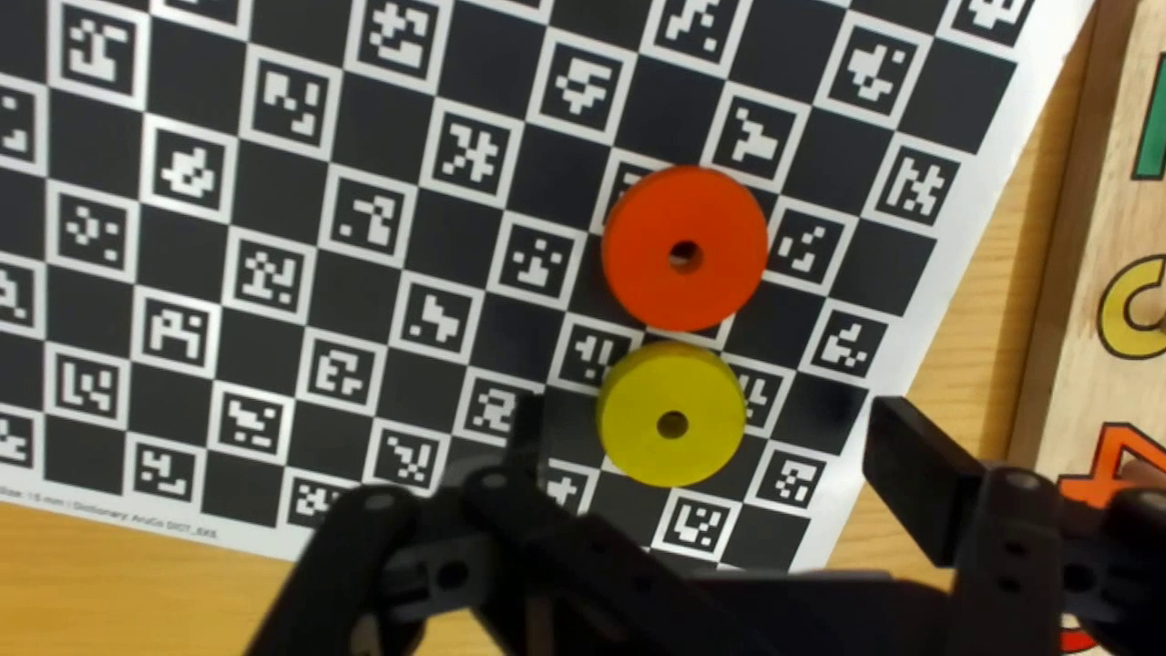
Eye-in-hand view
required jaw opening for the yellow circle at [639, 393] - 3.6 centimetres
the orange circle at [651, 229] depth from viewpoint - 14.6 centimetres
real distance the orange circle at [651, 229] to the yellow circle at [639, 393] - 4.0 centimetres
the yellow circle at [639, 393] distance from viewpoint - 15.9 centimetres
